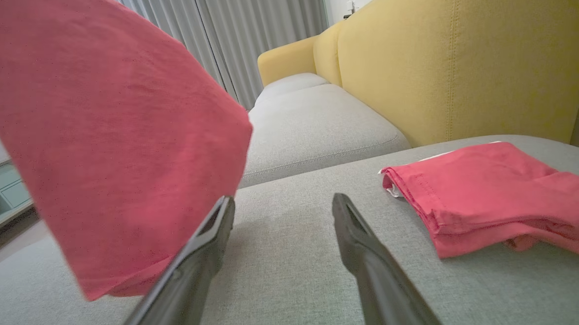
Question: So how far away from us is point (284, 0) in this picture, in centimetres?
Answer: 315.3

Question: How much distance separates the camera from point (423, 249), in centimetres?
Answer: 21.1

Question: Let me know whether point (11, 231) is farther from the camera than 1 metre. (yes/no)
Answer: yes

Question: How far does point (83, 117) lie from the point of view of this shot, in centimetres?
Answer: 16.8

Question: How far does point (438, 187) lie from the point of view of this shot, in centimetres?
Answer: 22.5

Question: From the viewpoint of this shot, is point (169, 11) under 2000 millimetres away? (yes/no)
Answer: no

